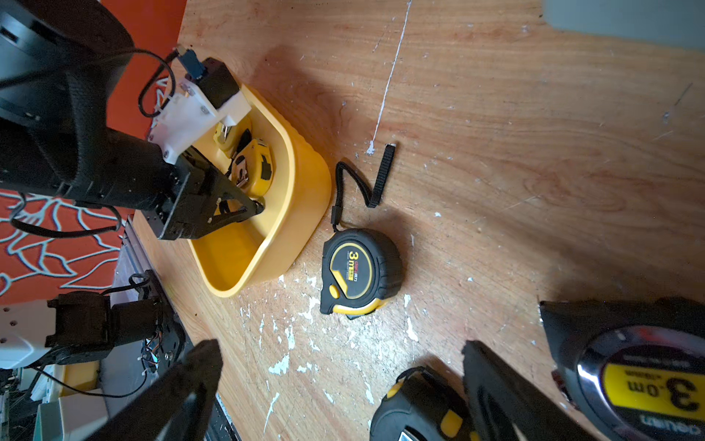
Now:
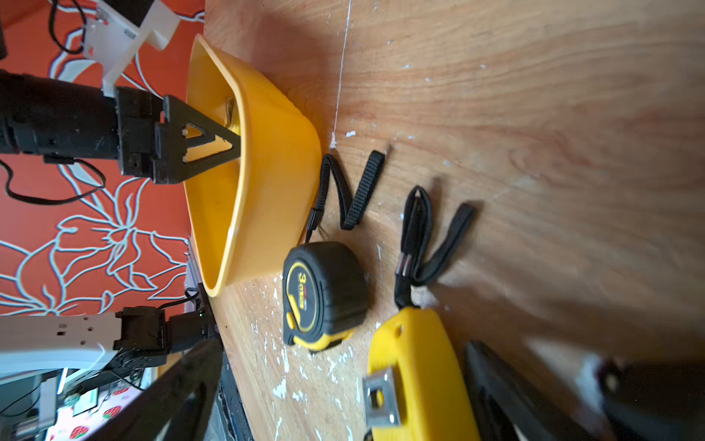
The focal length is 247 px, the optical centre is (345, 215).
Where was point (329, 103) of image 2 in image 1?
[369, 116]
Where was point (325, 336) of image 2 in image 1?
[376, 301]
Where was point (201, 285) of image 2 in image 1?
[151, 274]
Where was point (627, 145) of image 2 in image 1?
[589, 186]
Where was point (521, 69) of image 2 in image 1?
[534, 131]
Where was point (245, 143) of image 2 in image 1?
moved
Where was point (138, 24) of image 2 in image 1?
moved
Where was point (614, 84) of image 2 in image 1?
[585, 153]
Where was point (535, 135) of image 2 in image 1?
[540, 172]
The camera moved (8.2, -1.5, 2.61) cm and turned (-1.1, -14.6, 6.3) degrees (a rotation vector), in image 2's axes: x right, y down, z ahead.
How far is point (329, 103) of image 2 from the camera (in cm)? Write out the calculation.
Same point in image 1: (369, 116)
Lens distortion: small, but non-square pixels can throw off triangulation
Estimated depth ≈ 19.1 cm
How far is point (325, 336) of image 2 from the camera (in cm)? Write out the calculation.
Same point in image 1: (376, 301)
Lens distortion: small, but non-square pixels can throw off triangulation
Estimated depth ≈ 13.7 cm
